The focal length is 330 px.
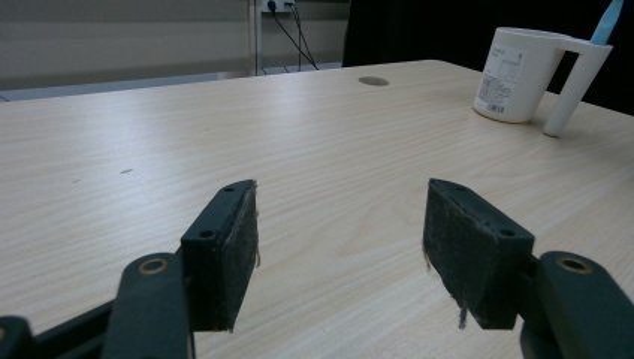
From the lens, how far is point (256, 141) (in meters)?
0.302

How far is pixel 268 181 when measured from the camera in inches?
9.80

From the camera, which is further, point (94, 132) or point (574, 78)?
point (574, 78)

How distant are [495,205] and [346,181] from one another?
0.115 metres

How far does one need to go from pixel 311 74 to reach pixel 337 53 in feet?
4.688

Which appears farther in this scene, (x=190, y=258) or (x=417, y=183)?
(x=417, y=183)

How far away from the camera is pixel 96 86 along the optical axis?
1312 mm

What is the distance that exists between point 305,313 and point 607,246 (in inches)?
8.44

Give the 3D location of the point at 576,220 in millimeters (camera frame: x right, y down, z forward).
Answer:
(194, 31, 241)

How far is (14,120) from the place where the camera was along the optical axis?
0.294 metres

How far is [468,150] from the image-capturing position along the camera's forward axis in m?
0.326

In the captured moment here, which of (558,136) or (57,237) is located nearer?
(57,237)

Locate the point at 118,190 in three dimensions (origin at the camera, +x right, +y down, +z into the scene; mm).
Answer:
(-137, 8, 224)

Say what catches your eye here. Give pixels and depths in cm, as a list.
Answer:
- mug [513,77]: 36.5 cm

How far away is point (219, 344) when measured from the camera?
0.141 m

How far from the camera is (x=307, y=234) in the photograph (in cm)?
20.4

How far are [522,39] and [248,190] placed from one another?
380mm

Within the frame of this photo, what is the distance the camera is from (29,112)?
0.310m
